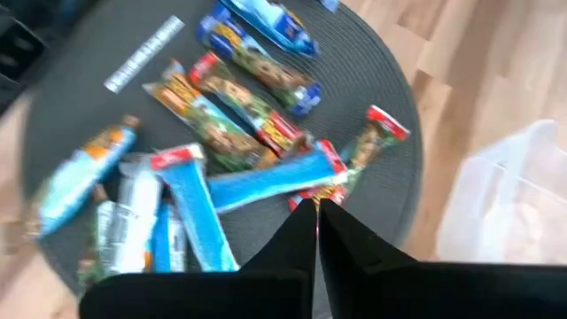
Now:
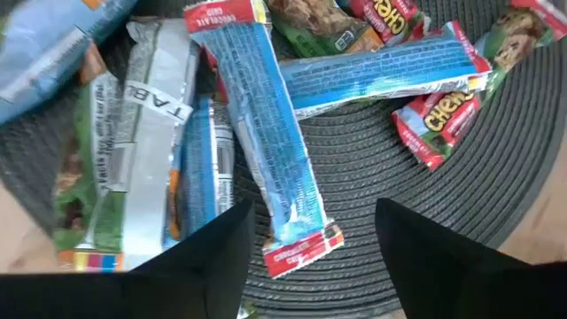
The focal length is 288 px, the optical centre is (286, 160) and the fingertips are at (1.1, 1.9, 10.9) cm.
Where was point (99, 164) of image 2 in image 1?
[104, 254]
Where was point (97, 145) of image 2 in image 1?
[103, 242]
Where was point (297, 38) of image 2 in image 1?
[223, 160]
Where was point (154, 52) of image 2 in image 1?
[133, 185]
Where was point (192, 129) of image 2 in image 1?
[158, 226]
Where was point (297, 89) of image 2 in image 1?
[222, 194]
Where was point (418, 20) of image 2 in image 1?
[302, 139]
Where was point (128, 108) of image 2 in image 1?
[119, 221]
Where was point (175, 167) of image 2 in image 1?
[148, 250]
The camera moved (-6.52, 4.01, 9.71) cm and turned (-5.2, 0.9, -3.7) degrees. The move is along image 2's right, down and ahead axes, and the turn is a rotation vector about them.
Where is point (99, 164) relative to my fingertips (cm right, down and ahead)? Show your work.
In image 1: (104, 254)
Lens distortion: small
Corrected for the turn = (104, 254) rotated by (5.2, -0.9, 3.7) degrees = (97, 215)
Disparity in y = 215 - 164 = 51 px
Pixels from centre = 215 - 160 = 55 px
Depth = (focal length * move down - pixels from centre * move ahead) / disparity = (288 * 4.01 - 55 * 9.71) / 51 = (1154.88 - 534.05) / 51 = 620.83 / 51 = 12.2 cm
Right of the camera = (x - centre x) * depth / focal length = (99 - 286) * 12.2 / 288 = -7.9 cm
Down from the camera = (y - centre y) * depth / focal length = (164 - 160) * 12.2 / 288 = 0.2 cm
From the fingertips = (right, down, depth) - fingertips = (-7.9, 0.2, 12.2) - (1.1, 1.9, 10.9) = (-9.0, -1.7, 1.3) cm
Between the fingers? no
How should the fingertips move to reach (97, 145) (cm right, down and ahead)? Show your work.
In image 1: (103, 242)
Lens distortion: small
Corrected for the turn = (103, 242) rotated by (5.2, -0.9, 3.7) degrees = (96, 203)
Disparity in y = 203 - 145 = 58 px
Pixels from centre = 203 - 160 = 43 px
Depth = (focal length * move down - pixels from centre * move ahead) / disparity = (288 * 4.01 - 43 * 9.71) / 58 = (1154.88 - 417.53) / 58 = 737.35 / 58 = 12.7 cm
Right of the camera = (x - centre x) * depth / focal length = (97 - 286) * 12.7 / 288 = -8.3 cm
Down from the camera = (y - centre y) * depth / focal length = (145 - 160) * 12.7 / 288 = -0.7 cm
From the fingertips = (right, down, depth) - fingertips = (-8.3, -0.7, 12.7) - (1.1, 1.9, 10.9) = (-9.4, -2.6, 1.8) cm
Between the fingers? no
